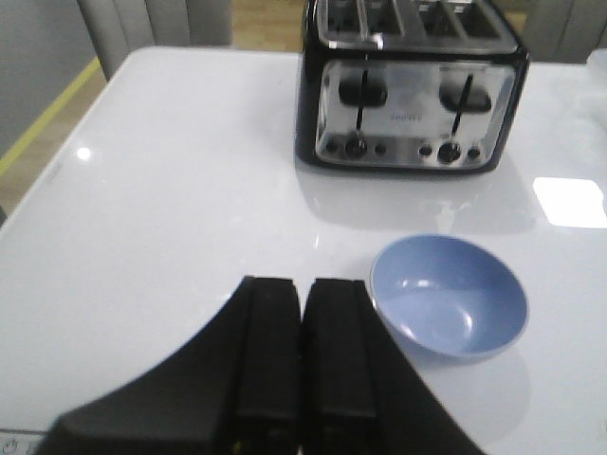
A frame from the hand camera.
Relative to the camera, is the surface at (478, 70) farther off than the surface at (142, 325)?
Yes.
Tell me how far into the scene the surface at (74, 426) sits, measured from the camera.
About 6 centimeters.
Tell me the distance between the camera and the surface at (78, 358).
About 41 centimeters.
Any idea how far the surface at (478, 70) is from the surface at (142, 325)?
About 43 centimeters.
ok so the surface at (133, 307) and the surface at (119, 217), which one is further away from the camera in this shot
The surface at (119, 217).
